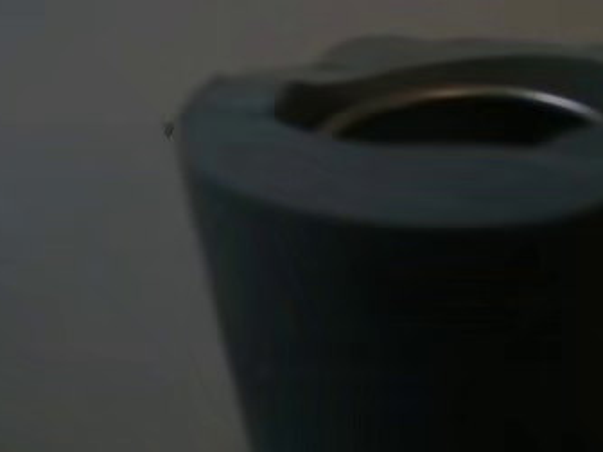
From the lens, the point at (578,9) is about 25.6 centimetres away.
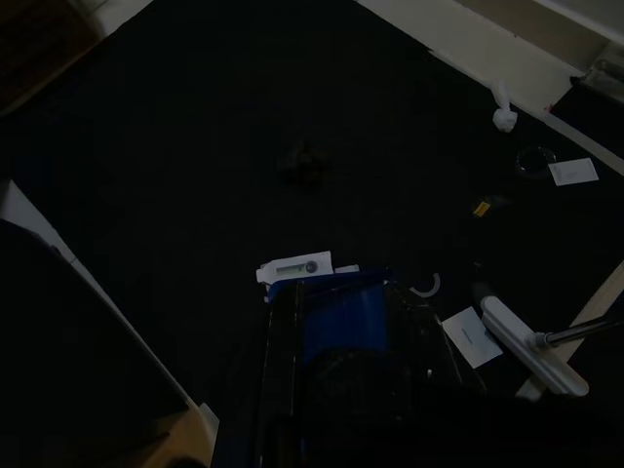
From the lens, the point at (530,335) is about 60.2 centimetres away.
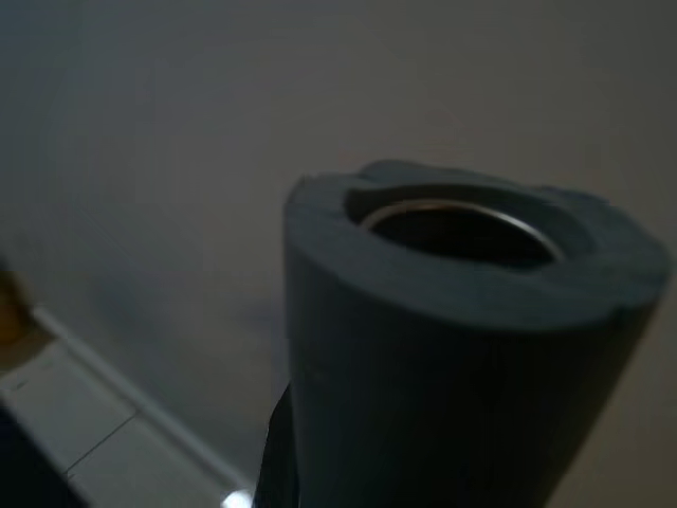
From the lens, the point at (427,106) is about 23.0 centimetres away.
